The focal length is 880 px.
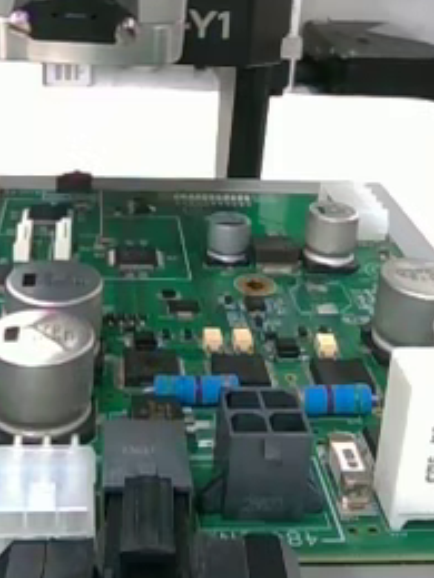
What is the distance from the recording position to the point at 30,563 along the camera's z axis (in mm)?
104

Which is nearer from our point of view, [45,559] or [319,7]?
[45,559]

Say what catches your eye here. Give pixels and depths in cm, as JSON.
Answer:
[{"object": "small plug", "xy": [148, 525], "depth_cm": 11.2}]

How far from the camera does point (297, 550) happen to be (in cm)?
14.0

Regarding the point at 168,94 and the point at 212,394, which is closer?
the point at 212,394

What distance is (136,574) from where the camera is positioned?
0.353ft

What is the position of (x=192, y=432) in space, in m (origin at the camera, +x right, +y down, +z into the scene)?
(-0.005, 0.026, 0.165)

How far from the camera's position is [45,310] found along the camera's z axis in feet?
0.55

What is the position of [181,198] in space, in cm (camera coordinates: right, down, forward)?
(-1.1, -2.7, 26.1)

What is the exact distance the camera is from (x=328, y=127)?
2.613 ft

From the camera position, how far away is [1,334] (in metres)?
0.16

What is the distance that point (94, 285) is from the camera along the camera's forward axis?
18.0cm

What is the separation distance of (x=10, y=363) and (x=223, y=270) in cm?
8.0

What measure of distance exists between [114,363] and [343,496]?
0.06 m

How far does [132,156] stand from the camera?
69.1 centimetres

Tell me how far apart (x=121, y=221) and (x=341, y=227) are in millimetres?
62

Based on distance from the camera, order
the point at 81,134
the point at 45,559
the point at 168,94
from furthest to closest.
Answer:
the point at 168,94, the point at 81,134, the point at 45,559

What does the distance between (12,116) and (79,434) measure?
2.079ft
